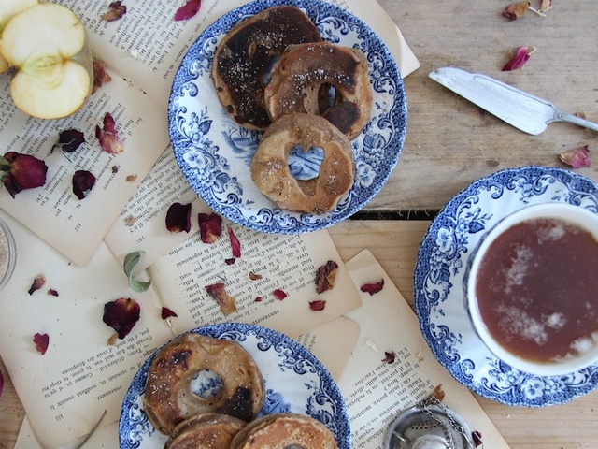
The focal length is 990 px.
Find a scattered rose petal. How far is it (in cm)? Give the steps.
Pixel: (108, 136)
Edges: (104, 115), (114, 153)
Apparent size = √((114 - 104)² + (153 - 115)²) = 39 px
Real size ≈ 2.8 cm
Depth = focal length · real size / apparent size = 990 · 2.8 / 39 = 71.1 cm
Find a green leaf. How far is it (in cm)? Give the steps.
Pixel: (129, 271)
Edges: (130, 253), (140, 292)
Apparent size = √((140 - 130)² + (292 - 253)²) = 40 px
Real size ≈ 2.9 cm
Depth = focal length · real size / apparent size = 990 · 2.9 / 40 = 71.8 cm
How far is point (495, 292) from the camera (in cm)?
62.9
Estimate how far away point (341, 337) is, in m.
0.712
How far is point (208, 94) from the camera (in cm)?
69.5
